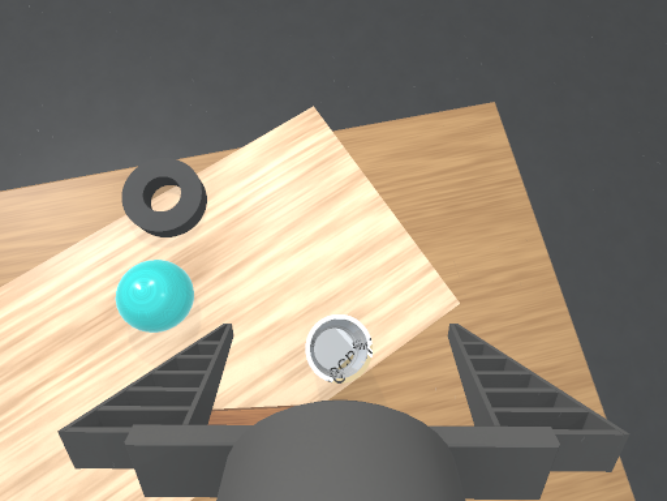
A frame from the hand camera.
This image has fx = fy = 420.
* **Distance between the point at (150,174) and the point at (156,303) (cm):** 12.4
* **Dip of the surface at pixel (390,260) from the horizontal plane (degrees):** 0
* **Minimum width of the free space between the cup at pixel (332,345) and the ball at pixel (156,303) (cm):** 9.7
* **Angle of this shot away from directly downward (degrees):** 14
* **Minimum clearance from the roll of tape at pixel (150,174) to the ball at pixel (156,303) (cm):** 2.8
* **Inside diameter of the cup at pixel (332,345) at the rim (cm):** 4.0
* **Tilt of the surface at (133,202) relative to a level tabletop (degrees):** 0
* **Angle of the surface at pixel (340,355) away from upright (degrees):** 90
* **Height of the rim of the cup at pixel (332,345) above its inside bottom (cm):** 6.4
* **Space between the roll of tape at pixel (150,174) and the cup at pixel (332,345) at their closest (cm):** 14.2
